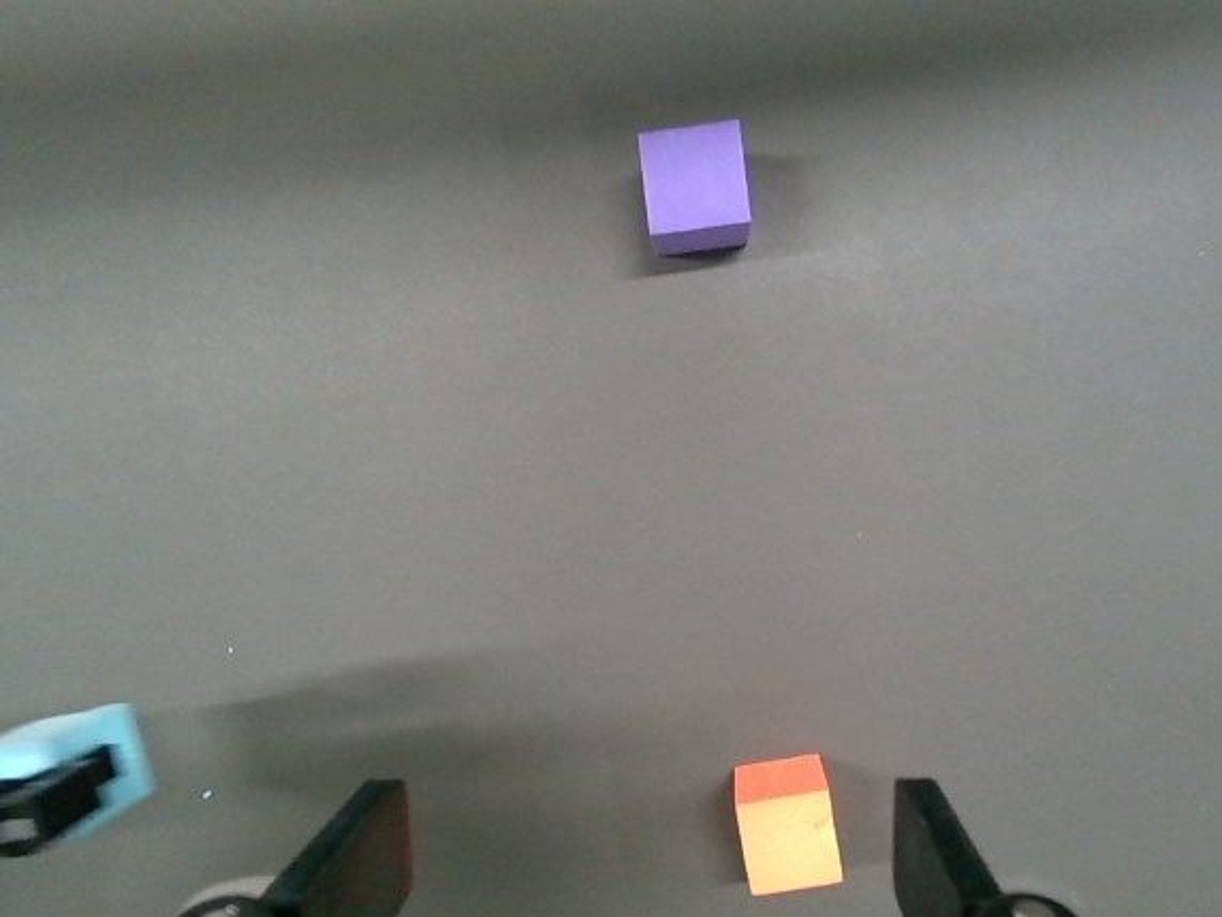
Q1. Does a 91 mm opening suffice to grasp the orange block near (785, 824) across its width? (yes/no)
A1. Yes.

Q2. How far does the camera sit from the purple block near (695, 184)? Use mm.
A2. 486

Q3. How long would a straight line from the orange block near (785, 824) to the held blue block near (127, 755) be? Use mm.
A3. 399

